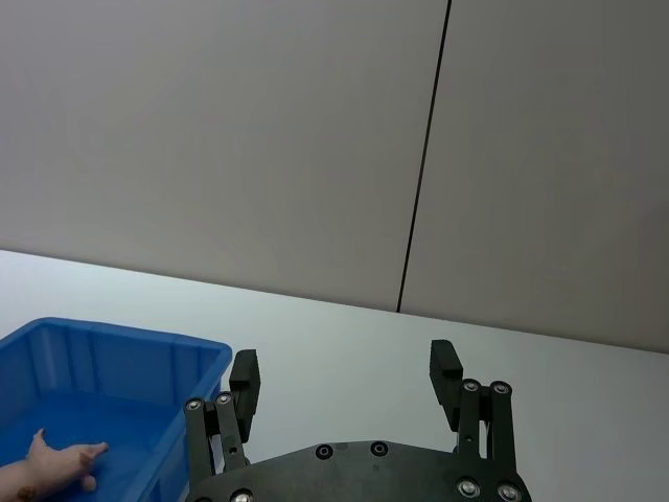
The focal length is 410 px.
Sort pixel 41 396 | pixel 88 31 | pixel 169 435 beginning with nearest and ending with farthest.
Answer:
pixel 169 435 → pixel 41 396 → pixel 88 31

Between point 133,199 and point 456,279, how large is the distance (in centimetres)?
47.6

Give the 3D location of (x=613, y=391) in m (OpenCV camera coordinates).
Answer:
(0.307, 0.154, 0.447)

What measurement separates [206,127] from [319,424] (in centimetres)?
39.9

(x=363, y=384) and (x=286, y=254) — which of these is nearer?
(x=363, y=384)

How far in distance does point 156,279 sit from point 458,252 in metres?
0.435

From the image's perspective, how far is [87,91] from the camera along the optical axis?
0.555 m

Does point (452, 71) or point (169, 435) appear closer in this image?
point (169, 435)

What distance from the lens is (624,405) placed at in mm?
426

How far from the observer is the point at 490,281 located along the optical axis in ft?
1.804

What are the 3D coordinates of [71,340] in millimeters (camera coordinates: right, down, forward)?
(-228, 78, 355)

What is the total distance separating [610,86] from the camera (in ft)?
1.472

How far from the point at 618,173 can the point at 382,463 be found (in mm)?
513

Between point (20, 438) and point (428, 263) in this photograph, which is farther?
point (428, 263)

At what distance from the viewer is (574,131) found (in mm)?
470

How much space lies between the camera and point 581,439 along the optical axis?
377 mm

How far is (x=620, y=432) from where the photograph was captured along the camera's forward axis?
0.390 meters

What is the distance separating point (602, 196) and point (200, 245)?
53.5cm

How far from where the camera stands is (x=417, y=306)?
1.905 ft

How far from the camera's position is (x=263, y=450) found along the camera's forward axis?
34.0 centimetres

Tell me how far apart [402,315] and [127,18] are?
1.730 ft

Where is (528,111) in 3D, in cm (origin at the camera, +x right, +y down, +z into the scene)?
(22.6, -16.2, 47.3)

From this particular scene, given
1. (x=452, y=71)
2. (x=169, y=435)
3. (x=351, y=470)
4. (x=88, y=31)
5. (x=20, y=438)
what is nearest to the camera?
(x=351, y=470)
